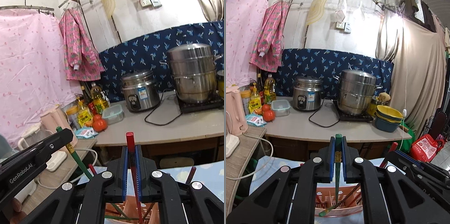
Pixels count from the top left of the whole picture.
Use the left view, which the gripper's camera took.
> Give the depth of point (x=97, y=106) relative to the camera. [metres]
1.017 metres.
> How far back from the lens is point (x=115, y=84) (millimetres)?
1184 millimetres.
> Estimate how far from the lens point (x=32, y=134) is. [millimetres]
536 millimetres.
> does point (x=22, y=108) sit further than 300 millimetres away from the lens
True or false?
True.
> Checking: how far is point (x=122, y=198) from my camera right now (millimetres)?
61 millimetres.
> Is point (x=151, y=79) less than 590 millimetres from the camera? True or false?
False.
